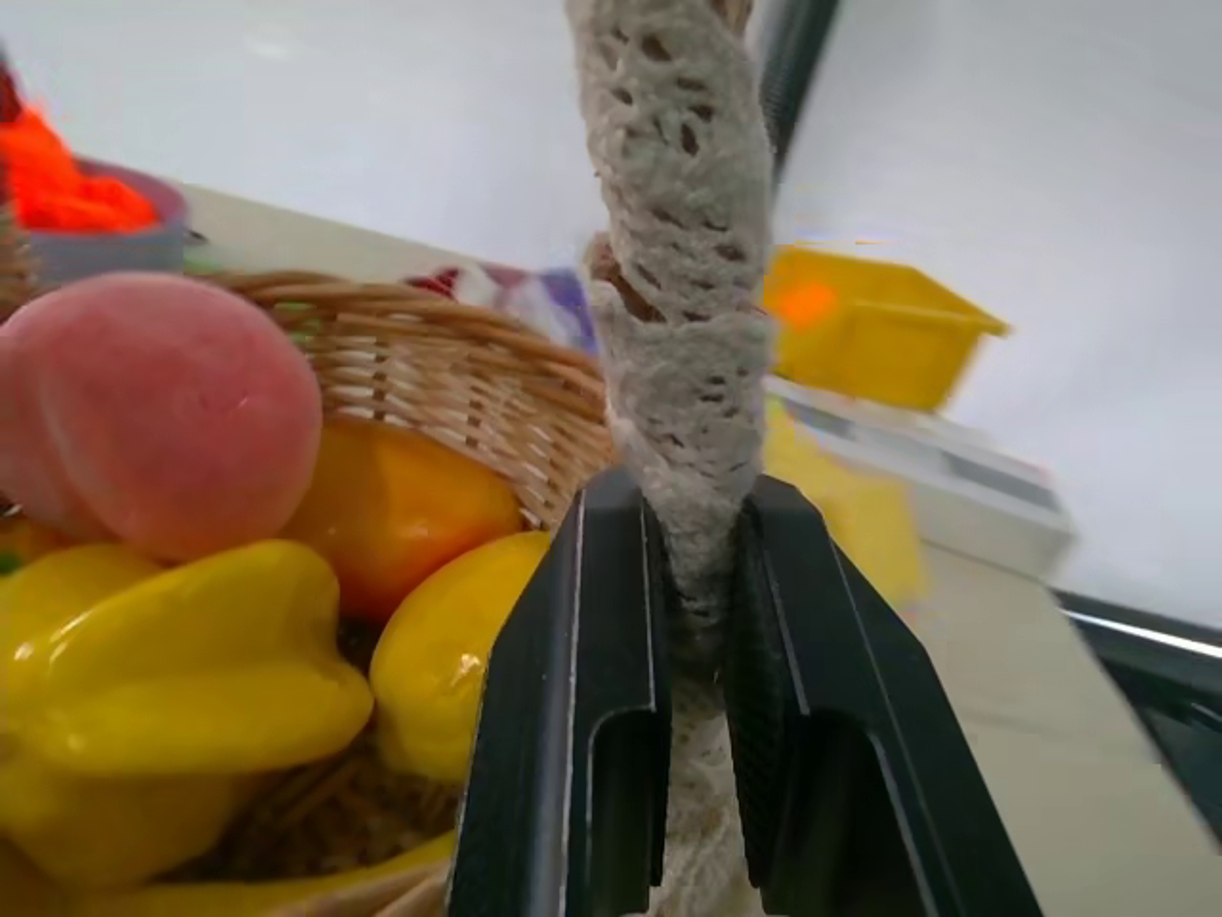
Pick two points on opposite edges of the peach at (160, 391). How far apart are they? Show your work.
Actual size ~ 6.8 cm
Opposite edges: (160, 276), (160, 556)
Apparent size = 556 - 276 = 280 px
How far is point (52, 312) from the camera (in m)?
0.158
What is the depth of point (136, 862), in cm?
14.6
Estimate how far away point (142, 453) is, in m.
0.162
